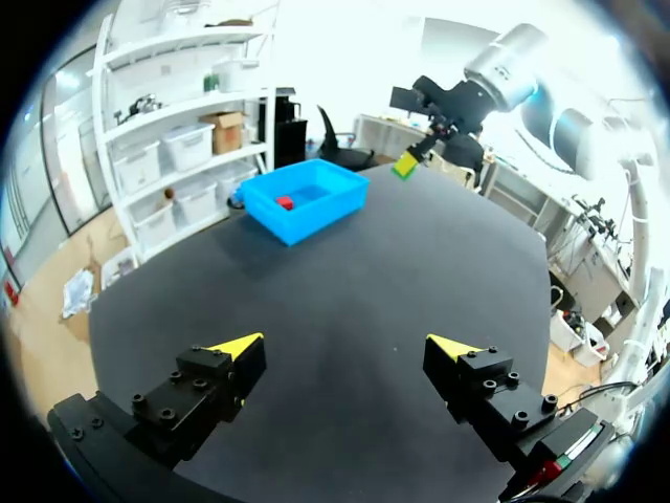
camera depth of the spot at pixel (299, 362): 0.240 metres
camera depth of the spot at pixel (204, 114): 1.191 metres
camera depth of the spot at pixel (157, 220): 0.989 metres
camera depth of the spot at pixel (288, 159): 1.721 metres
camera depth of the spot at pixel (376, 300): 0.323 metres
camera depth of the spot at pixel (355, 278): 0.350 metres
